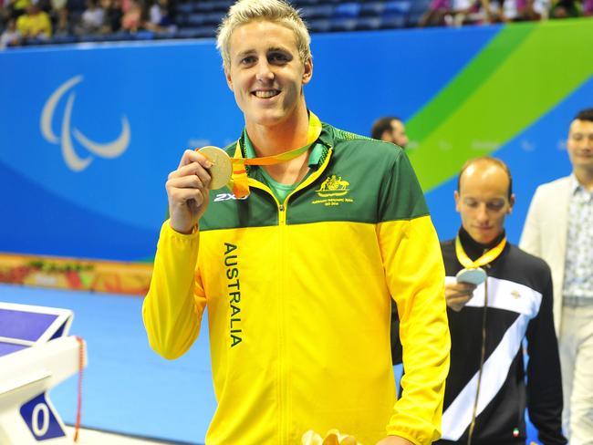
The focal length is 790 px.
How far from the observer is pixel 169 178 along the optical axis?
189 centimetres

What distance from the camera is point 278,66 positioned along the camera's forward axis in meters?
1.96

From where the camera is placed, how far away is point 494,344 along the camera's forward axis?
2803 mm

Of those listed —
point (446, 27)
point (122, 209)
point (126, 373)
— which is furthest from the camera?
point (122, 209)

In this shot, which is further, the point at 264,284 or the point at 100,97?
the point at 100,97

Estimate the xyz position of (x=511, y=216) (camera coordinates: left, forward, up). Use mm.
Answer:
(-2143, 7875, 59)

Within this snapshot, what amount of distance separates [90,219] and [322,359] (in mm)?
8770

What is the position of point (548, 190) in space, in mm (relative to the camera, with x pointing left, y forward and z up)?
(-1526, 4777, 196)

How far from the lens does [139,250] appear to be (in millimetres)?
9875

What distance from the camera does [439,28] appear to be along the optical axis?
8023 millimetres

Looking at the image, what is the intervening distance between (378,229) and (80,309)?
25.5ft

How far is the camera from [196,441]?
5086 mm

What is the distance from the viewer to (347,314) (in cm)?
192

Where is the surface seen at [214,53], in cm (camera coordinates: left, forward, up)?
(94, 910, 195)

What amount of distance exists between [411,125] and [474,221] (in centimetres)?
538

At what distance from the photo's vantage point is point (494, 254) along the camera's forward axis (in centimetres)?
296

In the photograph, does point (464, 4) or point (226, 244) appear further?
point (464, 4)

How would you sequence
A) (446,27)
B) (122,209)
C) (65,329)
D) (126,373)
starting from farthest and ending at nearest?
(122,209) > (446,27) > (126,373) > (65,329)

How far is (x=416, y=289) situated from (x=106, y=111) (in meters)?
8.66

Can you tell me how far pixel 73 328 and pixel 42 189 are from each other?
3.13 meters

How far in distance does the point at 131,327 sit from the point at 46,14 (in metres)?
6.98

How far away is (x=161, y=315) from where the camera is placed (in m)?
1.97

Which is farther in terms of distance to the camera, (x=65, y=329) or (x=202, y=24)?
(x=202, y=24)
